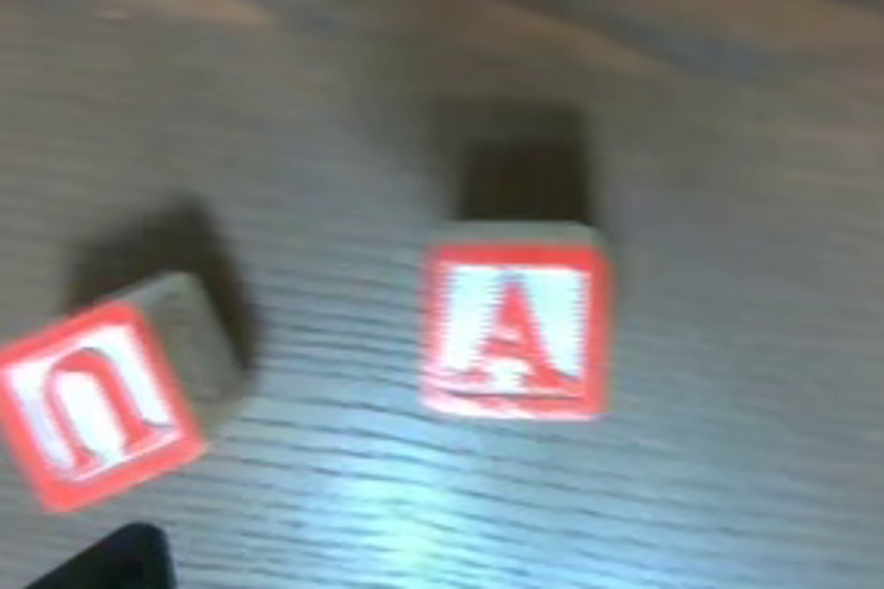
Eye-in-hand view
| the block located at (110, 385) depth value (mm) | 172 |
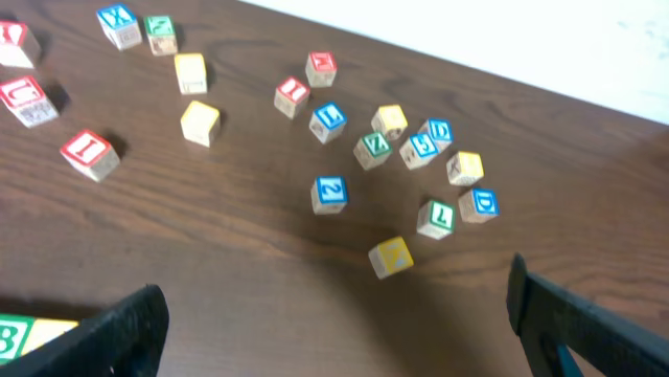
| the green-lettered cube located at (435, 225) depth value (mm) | 370 |
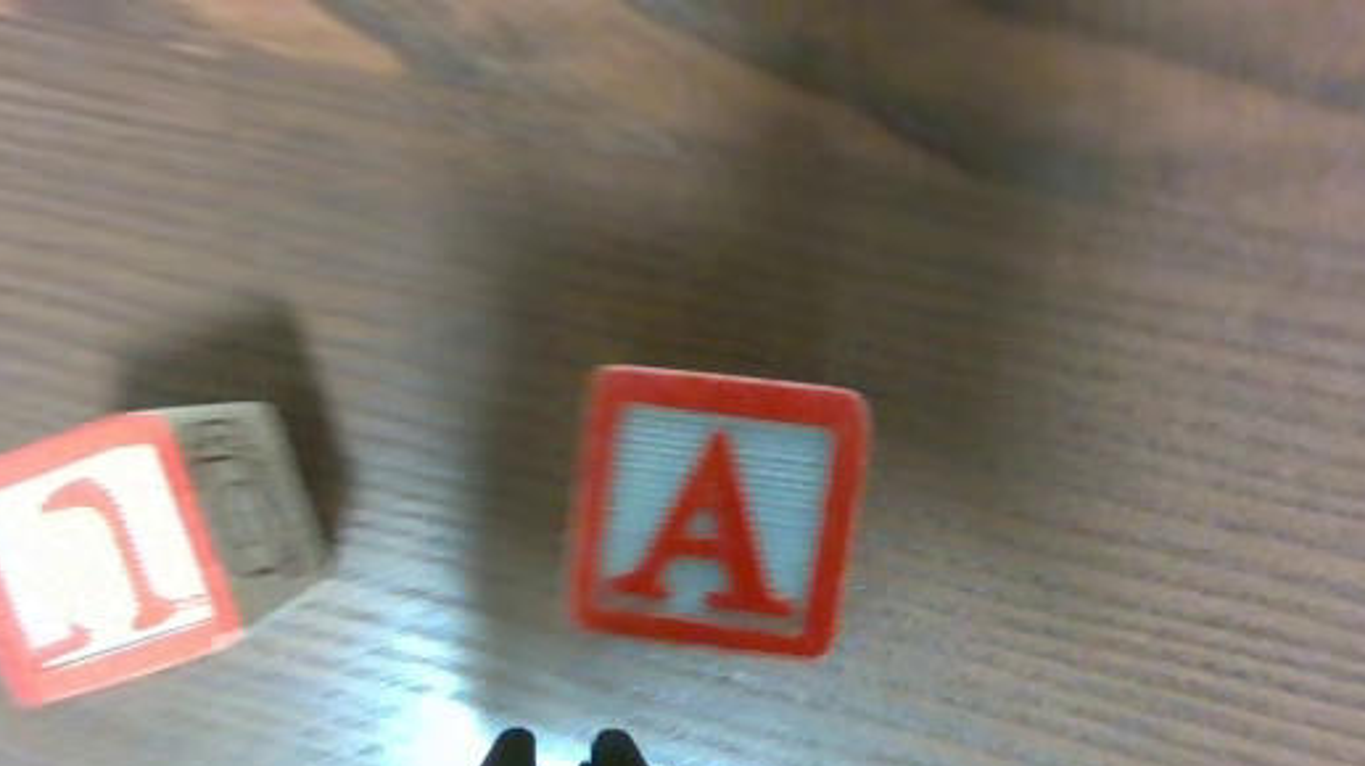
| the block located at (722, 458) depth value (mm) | 92 |
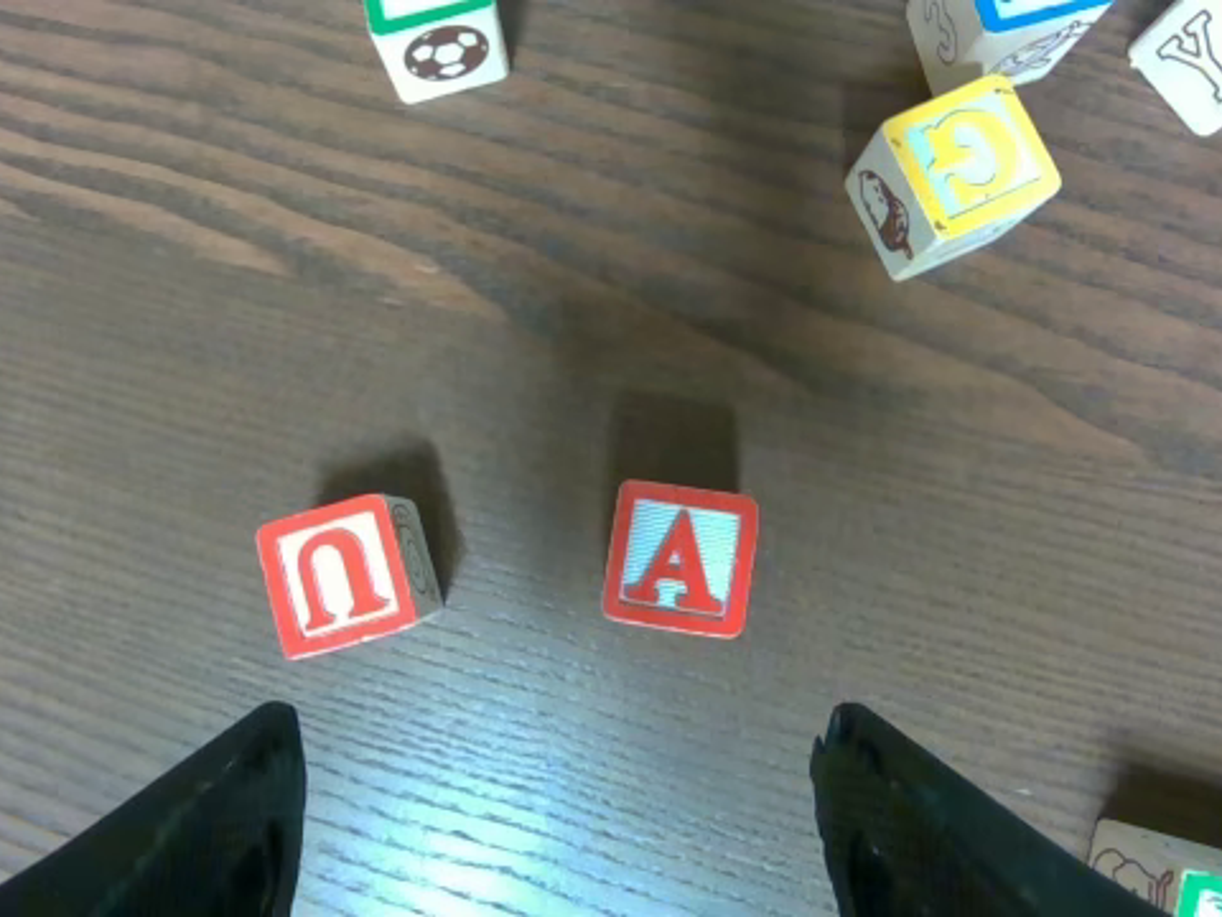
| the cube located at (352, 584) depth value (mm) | 179 |
